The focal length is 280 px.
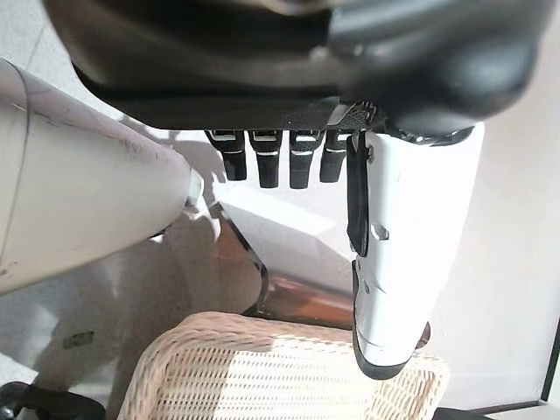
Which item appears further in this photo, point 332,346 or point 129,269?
point 129,269

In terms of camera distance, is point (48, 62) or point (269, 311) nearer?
point (269, 311)

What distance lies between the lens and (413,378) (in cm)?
32.7

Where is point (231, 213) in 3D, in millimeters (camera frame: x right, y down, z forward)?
(-106, 12, 524)

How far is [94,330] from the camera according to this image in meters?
0.439

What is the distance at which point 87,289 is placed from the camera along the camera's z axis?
0.431m

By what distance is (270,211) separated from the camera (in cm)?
56.2

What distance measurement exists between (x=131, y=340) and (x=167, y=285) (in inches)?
3.97

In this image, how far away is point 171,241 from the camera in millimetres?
477

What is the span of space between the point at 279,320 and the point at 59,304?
365 millimetres

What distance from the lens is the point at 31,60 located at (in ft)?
1.314

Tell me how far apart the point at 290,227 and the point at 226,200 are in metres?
0.146

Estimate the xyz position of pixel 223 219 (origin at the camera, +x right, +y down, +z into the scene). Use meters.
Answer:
(-0.119, 0.023, 0.518)

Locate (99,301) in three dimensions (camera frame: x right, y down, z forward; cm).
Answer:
(-29.4, 14.7, 43.8)

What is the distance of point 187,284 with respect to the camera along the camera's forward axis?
49.0cm

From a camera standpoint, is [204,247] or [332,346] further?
[204,247]

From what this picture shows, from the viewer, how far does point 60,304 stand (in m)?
0.421

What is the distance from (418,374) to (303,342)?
0.180 metres

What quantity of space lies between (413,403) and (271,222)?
1.163ft

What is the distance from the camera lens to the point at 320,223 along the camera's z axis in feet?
2.032

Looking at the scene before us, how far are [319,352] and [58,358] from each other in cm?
43.0
